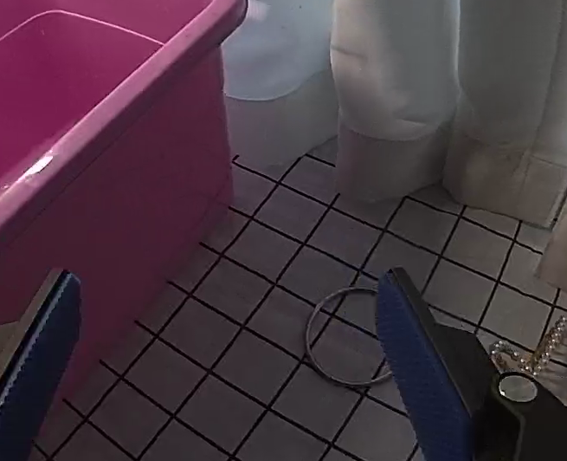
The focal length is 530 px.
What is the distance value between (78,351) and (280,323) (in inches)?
5.37

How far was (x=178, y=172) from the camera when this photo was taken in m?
0.32

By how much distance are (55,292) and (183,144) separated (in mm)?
216

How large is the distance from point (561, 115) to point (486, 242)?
0.392ft

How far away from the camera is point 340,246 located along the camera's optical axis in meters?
0.40

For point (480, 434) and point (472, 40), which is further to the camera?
point (472, 40)

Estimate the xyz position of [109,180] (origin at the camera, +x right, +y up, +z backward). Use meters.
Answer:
(-0.087, 0.024, -0.257)

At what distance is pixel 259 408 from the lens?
331 millimetres

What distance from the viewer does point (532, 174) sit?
0.35 meters

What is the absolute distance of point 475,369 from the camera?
0.08m

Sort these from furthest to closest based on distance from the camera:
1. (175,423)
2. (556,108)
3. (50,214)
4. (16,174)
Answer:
(16,174) > (175,423) > (556,108) > (50,214)

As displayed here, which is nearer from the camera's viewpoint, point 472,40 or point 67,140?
point 67,140

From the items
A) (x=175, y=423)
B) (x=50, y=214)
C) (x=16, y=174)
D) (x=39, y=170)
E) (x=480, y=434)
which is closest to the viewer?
(x=480, y=434)

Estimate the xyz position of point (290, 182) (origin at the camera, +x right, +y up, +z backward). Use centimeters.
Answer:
(0.6, 3.9, -43.3)

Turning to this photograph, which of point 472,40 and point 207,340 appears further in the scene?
point 207,340

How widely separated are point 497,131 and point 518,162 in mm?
30

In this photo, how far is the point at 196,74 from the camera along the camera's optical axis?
11.02 inches

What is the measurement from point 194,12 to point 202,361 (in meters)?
0.23

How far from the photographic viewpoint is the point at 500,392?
0.08 m

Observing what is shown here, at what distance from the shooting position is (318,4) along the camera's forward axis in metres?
0.34

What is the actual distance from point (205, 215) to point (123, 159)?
0.435ft

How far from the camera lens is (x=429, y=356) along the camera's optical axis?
0.09 metres

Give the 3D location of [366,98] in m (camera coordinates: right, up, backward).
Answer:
(0.056, 0.087, -0.346)
